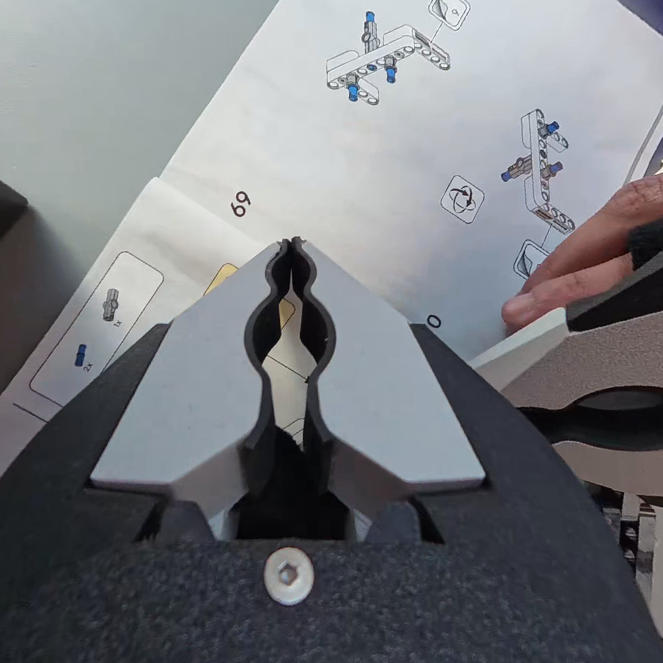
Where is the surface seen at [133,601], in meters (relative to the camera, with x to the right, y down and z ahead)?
(-0.023, 0.031, 0.049)

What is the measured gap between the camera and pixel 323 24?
152 mm

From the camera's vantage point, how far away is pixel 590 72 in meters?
0.190

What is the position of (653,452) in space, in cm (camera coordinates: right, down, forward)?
(8.6, 3.1, 12.6)

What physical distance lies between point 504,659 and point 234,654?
28mm

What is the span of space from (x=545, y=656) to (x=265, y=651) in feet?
0.098

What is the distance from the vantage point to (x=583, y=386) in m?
0.125

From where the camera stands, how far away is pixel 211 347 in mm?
88

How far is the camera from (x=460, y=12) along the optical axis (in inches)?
6.71

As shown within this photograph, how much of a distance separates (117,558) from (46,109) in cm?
14.9

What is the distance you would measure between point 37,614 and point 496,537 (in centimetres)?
5.8

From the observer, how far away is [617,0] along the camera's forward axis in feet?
0.649

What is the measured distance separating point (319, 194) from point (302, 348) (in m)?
0.059

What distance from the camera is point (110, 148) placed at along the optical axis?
133 millimetres

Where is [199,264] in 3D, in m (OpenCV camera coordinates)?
(-0.048, -0.025, 0.140)

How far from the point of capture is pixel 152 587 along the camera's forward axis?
5.0 cm

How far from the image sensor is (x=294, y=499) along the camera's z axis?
0.146 meters
